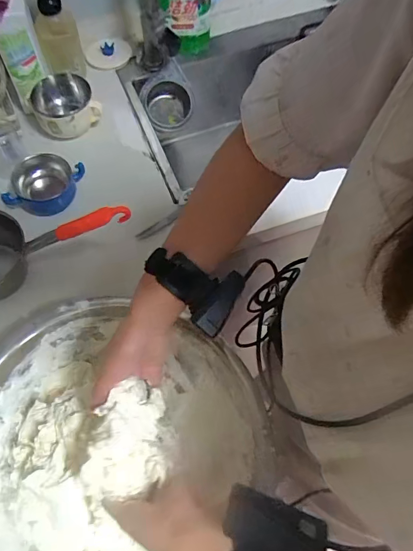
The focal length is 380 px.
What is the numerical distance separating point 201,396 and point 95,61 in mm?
804

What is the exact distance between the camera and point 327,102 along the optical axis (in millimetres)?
296

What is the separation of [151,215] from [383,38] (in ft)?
1.663

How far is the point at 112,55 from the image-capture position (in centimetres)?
90.3

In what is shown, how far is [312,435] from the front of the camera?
1.211 ft

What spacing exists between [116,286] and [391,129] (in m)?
0.533

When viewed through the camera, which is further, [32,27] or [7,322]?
[32,27]

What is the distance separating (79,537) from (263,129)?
0.532 meters

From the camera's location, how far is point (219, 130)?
1142 millimetres

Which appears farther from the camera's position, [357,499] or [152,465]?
[152,465]

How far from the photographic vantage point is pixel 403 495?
248mm

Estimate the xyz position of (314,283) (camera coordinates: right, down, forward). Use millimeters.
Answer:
(91, 9, 348)

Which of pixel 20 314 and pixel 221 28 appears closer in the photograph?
pixel 20 314

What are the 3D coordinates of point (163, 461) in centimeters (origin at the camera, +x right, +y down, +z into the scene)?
(-4.4, 18.4, 35.8)

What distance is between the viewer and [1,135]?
71.3 centimetres

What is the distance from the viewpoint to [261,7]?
1.049 meters

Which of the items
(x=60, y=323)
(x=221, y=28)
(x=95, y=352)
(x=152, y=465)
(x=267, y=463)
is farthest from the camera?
(x=221, y=28)

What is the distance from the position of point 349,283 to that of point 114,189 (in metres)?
0.559

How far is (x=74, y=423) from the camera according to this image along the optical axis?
0.427 meters

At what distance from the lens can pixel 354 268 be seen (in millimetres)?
300

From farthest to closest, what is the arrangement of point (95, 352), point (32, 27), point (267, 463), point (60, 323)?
point (32, 27), point (95, 352), point (60, 323), point (267, 463)

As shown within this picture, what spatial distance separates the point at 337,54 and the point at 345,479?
314 millimetres

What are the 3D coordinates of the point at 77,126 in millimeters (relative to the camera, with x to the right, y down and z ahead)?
(-267, -298, 760)
